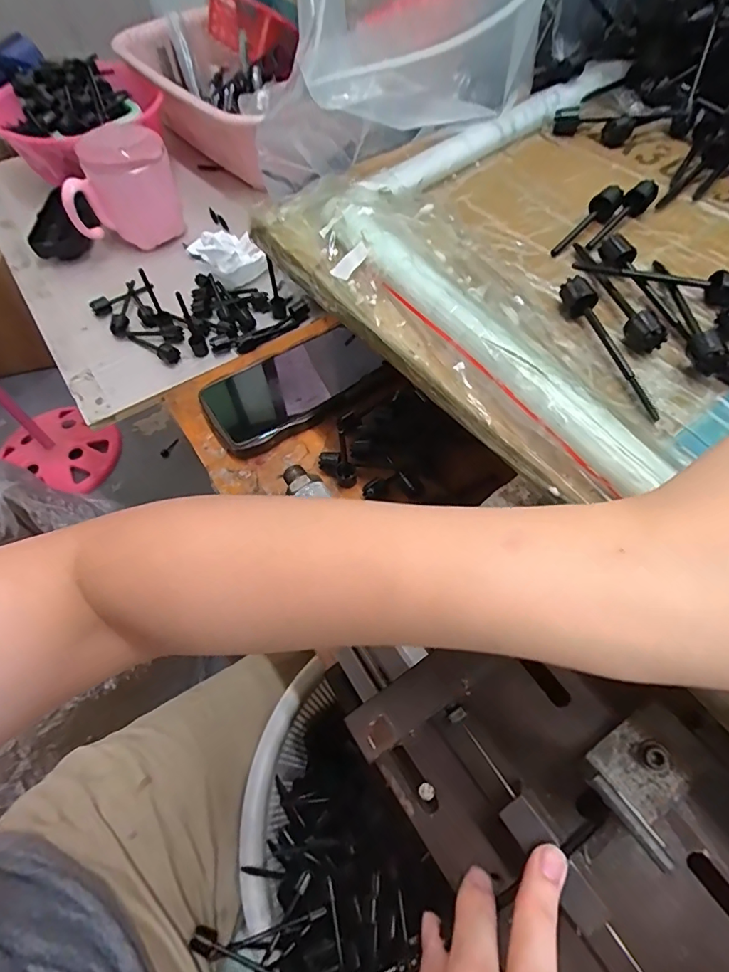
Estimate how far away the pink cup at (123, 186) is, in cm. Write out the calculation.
Edges: (134, 121), (134, 246)
Actual size ~ 12.8 cm
Size in the image = 246 - 121 = 125 px
Focal length ~ 490 px
Depth = focal length * actual size / size in the image = 490 * 12.8 / 125 = 50.2 cm
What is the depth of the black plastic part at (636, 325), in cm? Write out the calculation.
Edges: (574, 245), (666, 338)
Actual size ~ 6.9 cm
Size in the image = sqrt((666 - 574)**2 + (338 - 245)**2) = 131 px
Depth = focal length * actual size / size in the image = 490 * 6.9 / 131 = 25.8 cm
